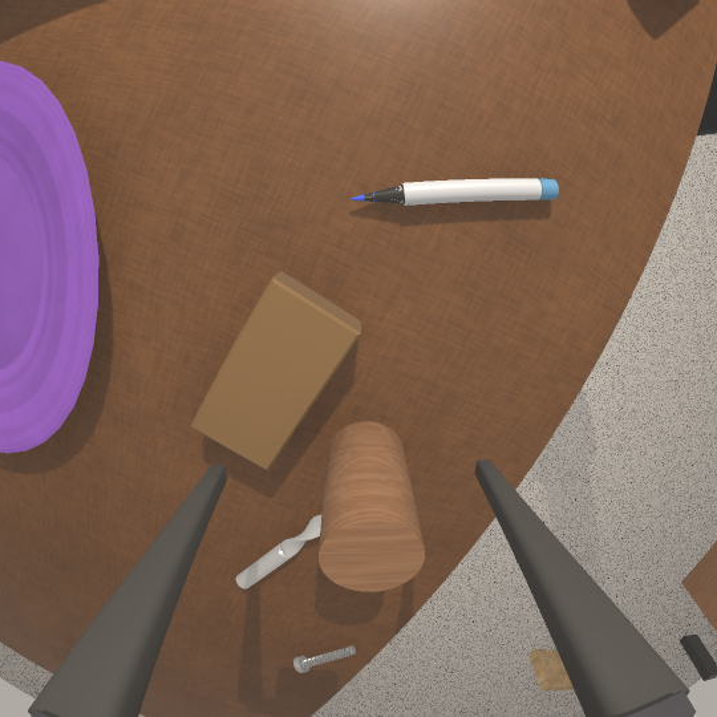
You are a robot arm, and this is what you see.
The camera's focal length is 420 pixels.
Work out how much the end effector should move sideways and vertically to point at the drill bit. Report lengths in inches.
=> 1.8 to the left and 4.3 down
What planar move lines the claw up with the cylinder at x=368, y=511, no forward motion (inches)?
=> 0.2 to the right and 0.9 down
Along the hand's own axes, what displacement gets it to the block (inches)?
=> 1.2 to the left, 0.6 up and 2.2 forward
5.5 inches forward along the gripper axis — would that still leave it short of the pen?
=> no
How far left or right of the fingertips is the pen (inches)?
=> 2.0 to the right
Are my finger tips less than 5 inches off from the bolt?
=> no
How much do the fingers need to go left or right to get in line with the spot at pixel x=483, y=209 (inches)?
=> 2.5 to the right
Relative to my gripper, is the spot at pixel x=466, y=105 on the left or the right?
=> right
